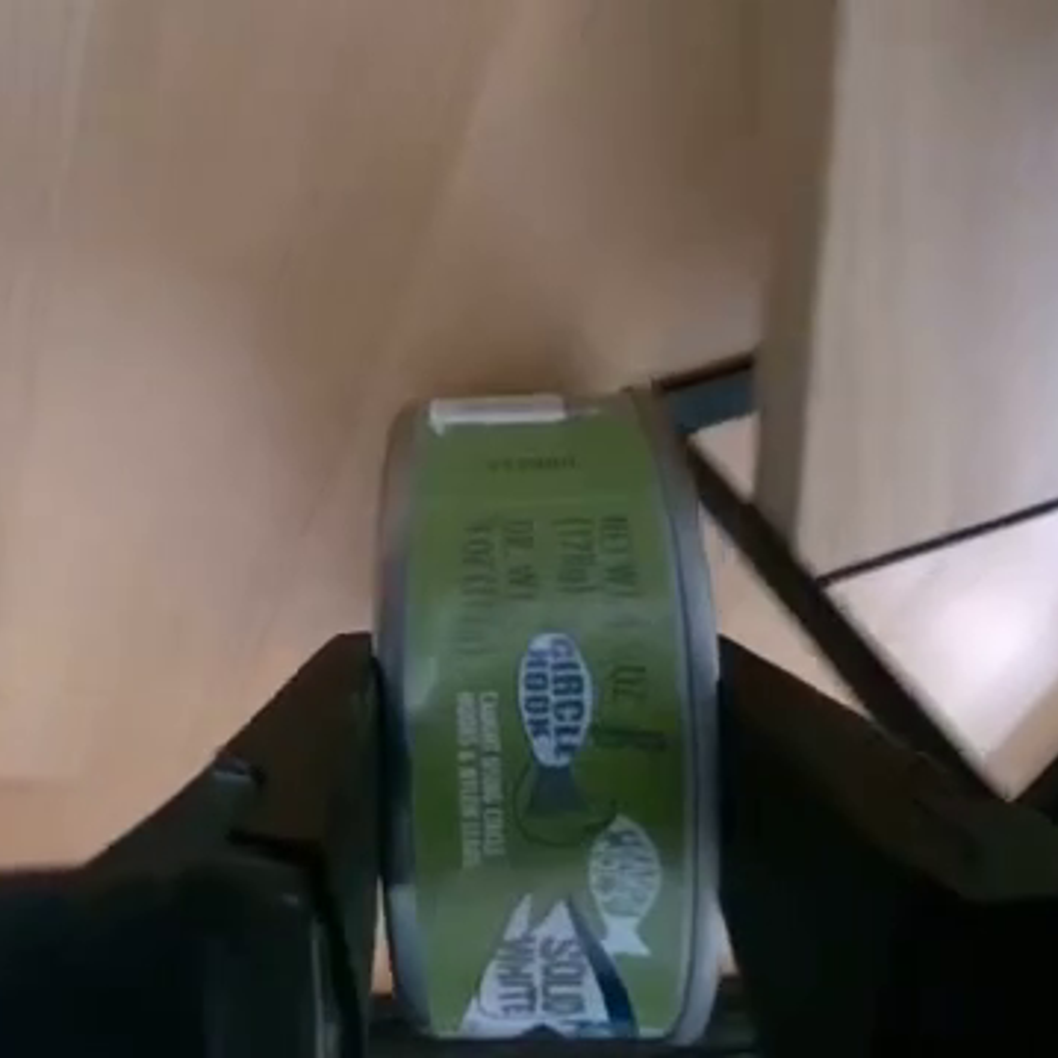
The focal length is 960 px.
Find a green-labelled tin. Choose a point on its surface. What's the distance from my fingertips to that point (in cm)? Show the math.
Where the fingertips would meet: at (520, 688), depth ≈ 10.9 cm
Green-labelled tin: at (546, 611), depth ≈ 8.9 cm
Forward = object depth − fingertip depth = 8.9 − 10.9 = -2.0 cm
Right of the fingertips ≈ 0.1 cm
Down from the fingertips ≈ -1.0 cm
Straight-line distance = √(forward² + right² + down²) = √((-2.0)² + 0.1² + (-1.0)²) = 2.2 cm
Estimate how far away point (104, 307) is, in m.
0.135
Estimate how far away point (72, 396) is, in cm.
14.2
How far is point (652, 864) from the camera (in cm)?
8.6
